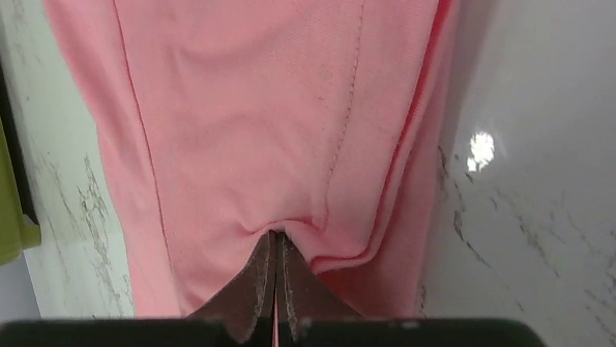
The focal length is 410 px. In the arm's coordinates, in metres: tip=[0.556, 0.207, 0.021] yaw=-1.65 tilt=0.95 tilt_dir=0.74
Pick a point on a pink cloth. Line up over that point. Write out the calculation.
Pink cloth: pixel (260, 77)
Spot straight below the gripper: (283, 241)
Gap right in the image: about -0.010 m
Gap up in the image: about 0.059 m
Image right, in the arm's axes = (cos(yaw), sin(yaw)) = (cos(-1.65), sin(-1.65)) = (-0.079, -0.997)
Image up, in the arm's axes = (-sin(yaw), cos(yaw)) = (0.997, -0.079)
Move = gap right * image right + gap up * image up = -0.010 * (-0.079, -0.997) + 0.059 * (0.997, -0.079) = (0.060, 0.005) m
Target = tip + move = (0.556, 0.207) + (0.060, 0.005) = (0.616, 0.212) m
Length of the move = sqrt(0.060^2 + 0.005^2) = 0.060 m
Already lined up (within 0.02 m)? 0.060 >= 0.02, so no
